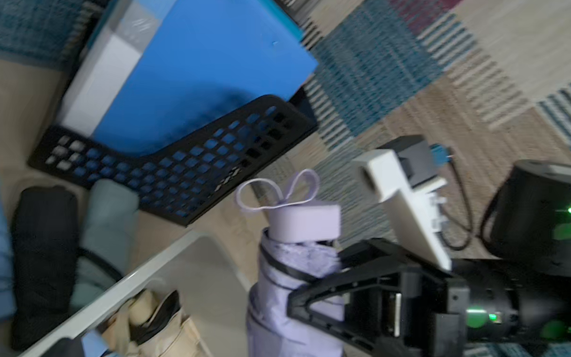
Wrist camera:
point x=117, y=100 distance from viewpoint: 35.2 cm.
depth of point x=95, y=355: 25.3 cm.
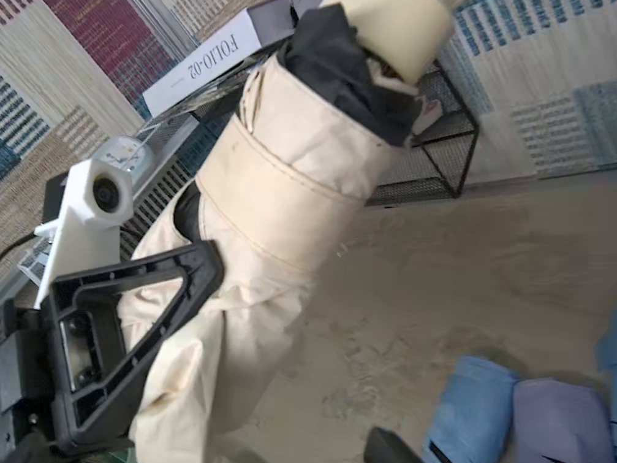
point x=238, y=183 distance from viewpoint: 14.9 cm.
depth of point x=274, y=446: 60.2 cm.
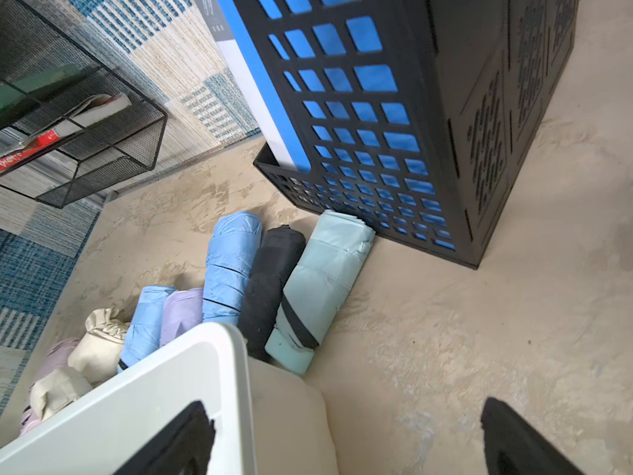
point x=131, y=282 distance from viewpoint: 59.6 cm.
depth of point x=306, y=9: 14.4 cm.
